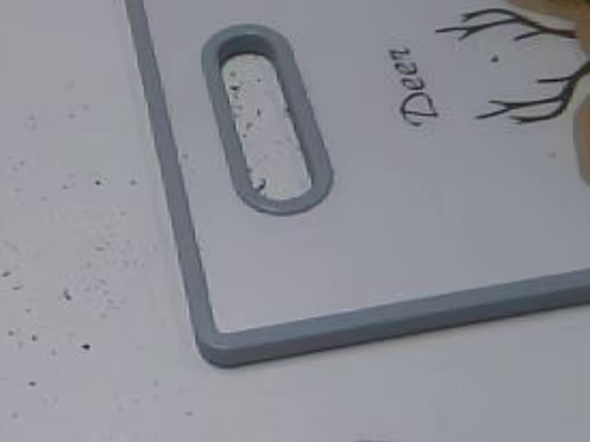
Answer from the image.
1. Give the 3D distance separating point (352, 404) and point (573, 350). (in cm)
roughly 8.1 centimetres
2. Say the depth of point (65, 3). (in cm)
roughly 51.2 centimetres
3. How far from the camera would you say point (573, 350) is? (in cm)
roughly 39.1 centimetres
